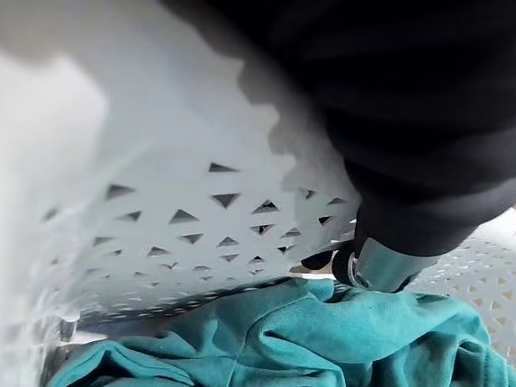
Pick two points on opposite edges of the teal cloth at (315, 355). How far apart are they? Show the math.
True span ≈ 19.4 cm
Opposite edges: (71, 355), (501, 355)
Apparent span = 501 - 71 = 430 px
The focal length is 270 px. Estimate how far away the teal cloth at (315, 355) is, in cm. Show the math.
Distance from the camera = focal length × true span / apparent span = 270 × 19.4 / 430 = 12.2 cm
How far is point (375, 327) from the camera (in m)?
0.125
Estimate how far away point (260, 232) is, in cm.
8.5
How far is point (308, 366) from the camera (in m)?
0.119
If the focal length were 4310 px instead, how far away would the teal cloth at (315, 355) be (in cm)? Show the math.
Distance from the camera = focal length × true span / apparent span = 4310 × 19.4 / 430 = 194.5 cm
